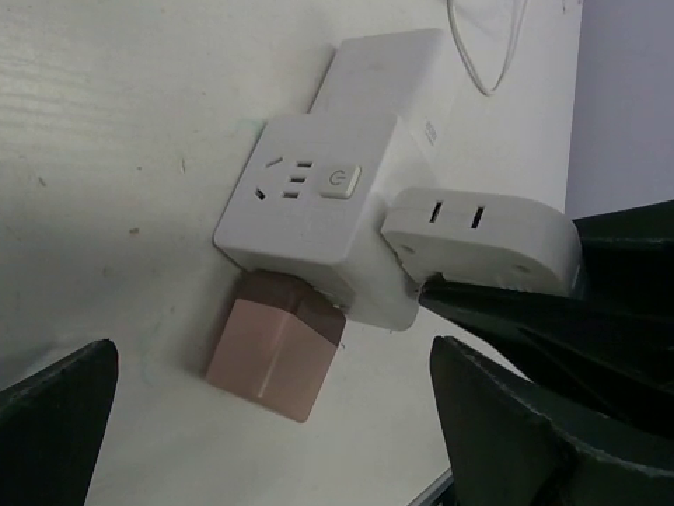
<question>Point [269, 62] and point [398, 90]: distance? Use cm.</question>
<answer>5.2</answer>
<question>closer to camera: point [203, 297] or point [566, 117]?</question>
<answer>point [203, 297]</answer>
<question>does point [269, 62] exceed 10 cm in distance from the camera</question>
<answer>yes</answer>
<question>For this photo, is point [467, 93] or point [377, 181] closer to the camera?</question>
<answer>point [377, 181]</answer>
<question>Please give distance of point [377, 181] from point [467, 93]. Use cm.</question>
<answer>24.3</answer>
